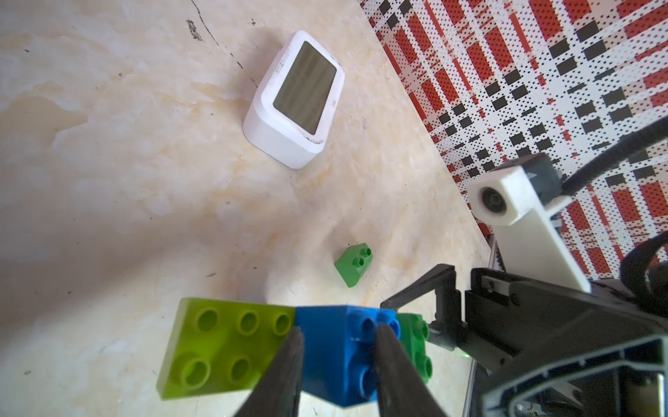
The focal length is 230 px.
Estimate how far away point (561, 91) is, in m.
0.41
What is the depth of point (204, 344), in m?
0.09
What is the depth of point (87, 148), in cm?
15.9
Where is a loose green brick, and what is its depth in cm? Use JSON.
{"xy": [354, 265], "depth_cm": 24.2}
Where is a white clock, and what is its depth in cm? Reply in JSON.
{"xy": [296, 101], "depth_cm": 22.8}
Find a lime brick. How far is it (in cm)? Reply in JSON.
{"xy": [223, 346], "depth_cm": 9.3}
